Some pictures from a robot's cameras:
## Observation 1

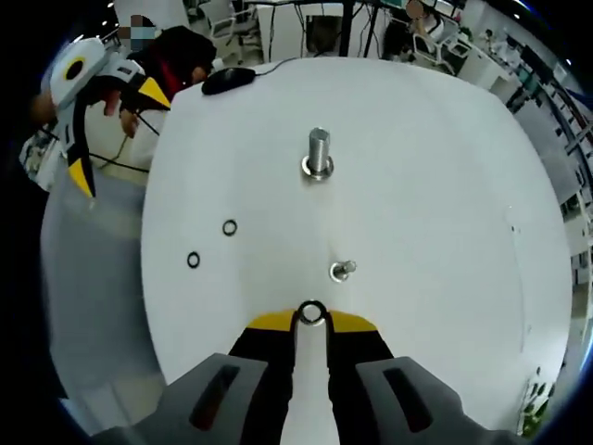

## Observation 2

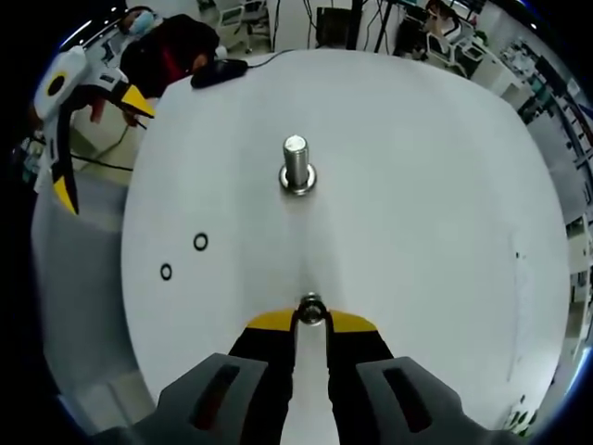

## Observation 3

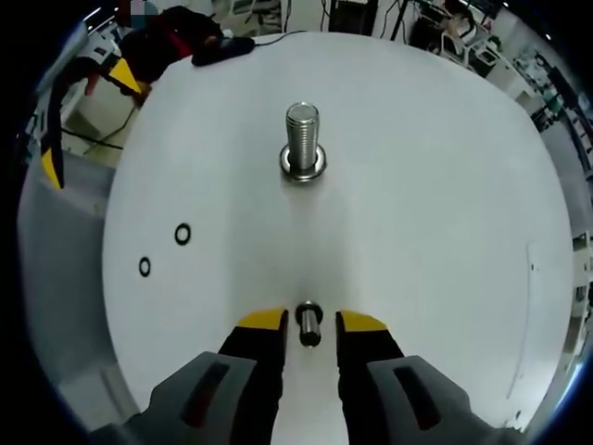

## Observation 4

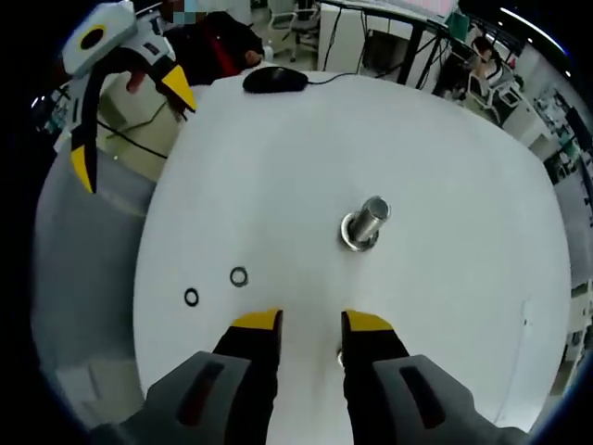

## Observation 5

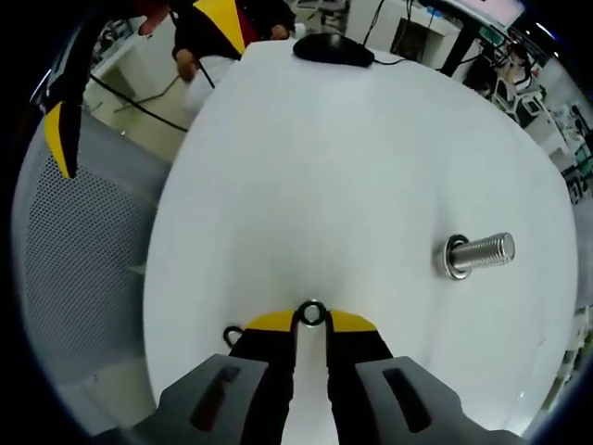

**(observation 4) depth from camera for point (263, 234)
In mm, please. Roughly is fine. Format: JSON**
{"value_mm": 186}

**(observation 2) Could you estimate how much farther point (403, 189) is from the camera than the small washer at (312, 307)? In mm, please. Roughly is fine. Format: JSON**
{"value_mm": 69}

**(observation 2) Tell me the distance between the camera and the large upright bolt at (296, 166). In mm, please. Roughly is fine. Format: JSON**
{"value_mm": 149}

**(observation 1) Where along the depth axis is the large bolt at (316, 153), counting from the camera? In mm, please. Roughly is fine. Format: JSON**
{"value_mm": 177}

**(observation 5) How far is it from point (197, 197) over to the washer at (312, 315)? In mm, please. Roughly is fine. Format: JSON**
{"value_mm": 125}

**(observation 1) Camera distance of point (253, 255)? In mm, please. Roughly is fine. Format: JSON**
{"value_mm": 197}

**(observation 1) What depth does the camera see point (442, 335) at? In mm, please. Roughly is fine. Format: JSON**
{"value_mm": 160}

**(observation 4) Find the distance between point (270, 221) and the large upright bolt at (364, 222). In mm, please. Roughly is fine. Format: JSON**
{"value_mm": 93}

